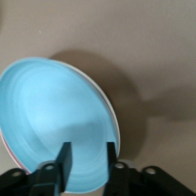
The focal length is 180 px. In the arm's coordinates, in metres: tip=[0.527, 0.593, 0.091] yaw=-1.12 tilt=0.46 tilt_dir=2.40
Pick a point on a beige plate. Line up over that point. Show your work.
Beige plate: at (115, 122)
Spot straight below the gripper: (115, 118)
Offset right in the image ≈ 0.011 m
Offset up in the image ≈ 0.011 m, after correcting for the viewing angle (in raw pixels, the point is below the landing spot)
Image right, in the arm's axes = (cos(yaw), sin(yaw)) = (cos(-1.12), sin(-1.12)) = (0.436, -0.900)
Image up, in the arm's axes = (-sin(yaw), cos(yaw)) = (0.900, 0.436)
Move = offset right · image right + offset up · image up = 0.011 · (0.436, -0.900) + 0.011 · (0.900, 0.436) = (0.015, -0.005) m
New position = tip + move = (0.527, 0.593) + (0.015, -0.005) = (0.542, 0.588) m
Length of the move = √(0.015² + (-0.005)²) = 0.016 m
Lined up before the move (within 0.02 m)? 0.016 < 0.02, so yes
